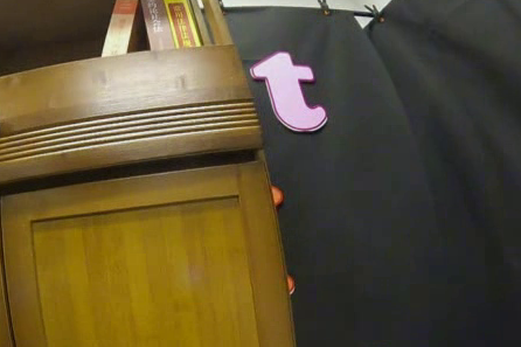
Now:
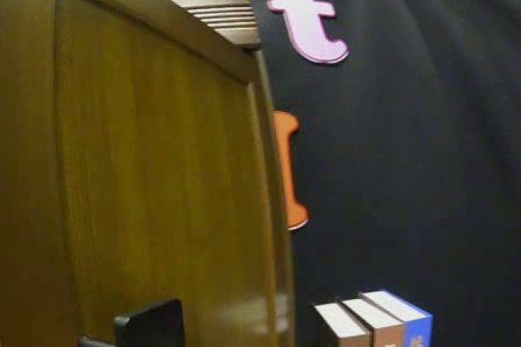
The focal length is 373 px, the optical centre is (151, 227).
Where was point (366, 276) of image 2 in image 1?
[353, 341]
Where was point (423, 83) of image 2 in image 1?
[400, 142]
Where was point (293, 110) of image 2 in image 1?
[278, 183]
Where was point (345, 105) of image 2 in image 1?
[326, 172]
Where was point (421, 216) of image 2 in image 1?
[402, 273]
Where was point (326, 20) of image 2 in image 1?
[306, 85]
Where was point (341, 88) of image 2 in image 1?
[322, 154]
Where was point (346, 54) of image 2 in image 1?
[325, 120]
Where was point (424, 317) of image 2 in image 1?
out of view
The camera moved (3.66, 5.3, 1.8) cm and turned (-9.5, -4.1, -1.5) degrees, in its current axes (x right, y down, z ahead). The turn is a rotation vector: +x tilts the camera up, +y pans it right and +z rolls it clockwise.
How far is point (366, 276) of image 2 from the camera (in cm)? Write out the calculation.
Match in image 1: (353, 341)
Lens distortion: too large to triangulate
Estimated depth ≈ 80.3 cm
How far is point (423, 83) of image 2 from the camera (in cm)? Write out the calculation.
Match in image 1: (400, 142)
Lens distortion: too large to triangulate
Estimated depth ≈ 74.8 cm
